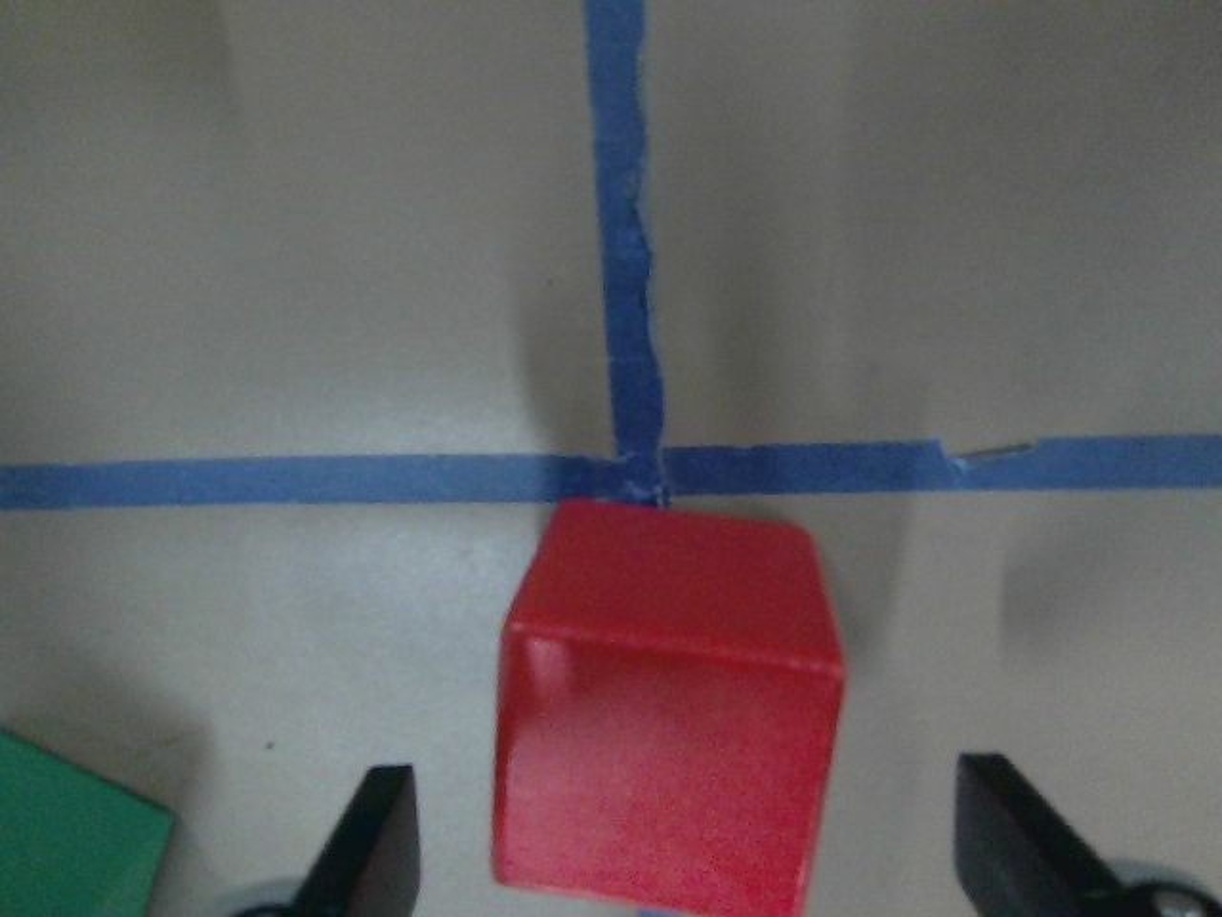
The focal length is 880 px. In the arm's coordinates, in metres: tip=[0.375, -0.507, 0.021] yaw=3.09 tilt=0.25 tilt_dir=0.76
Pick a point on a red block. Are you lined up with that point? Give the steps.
Red block: at (673, 667)
Spot straight below the gripper: (682, 784)
Error right in the picture ~ 0.002 m
Error up in the picture ~ 0.040 m
Picture right, in the arm's axes = (cos(yaw), sin(yaw)) = (cos(3.09), sin(3.09)) = (-0.999, 0.052)
Picture up, in the arm's axes = (-sin(yaw), cos(yaw)) = (-0.052, -0.999)
Move = error right * picture right + error up * picture up = 0.002 * (-0.999, 0.052) + 0.040 * (-0.052, -0.999) = (-0.004, -0.040) m
New position = tip + move = (0.375, -0.507) + (-0.004, -0.040) = (0.371, -0.547) m
Distance to move = sqrt((-0.004)**2 + (-0.040)**2) = 0.040 m
Lined up (within 0.02 m)? 0.040 >= 0.02, so no
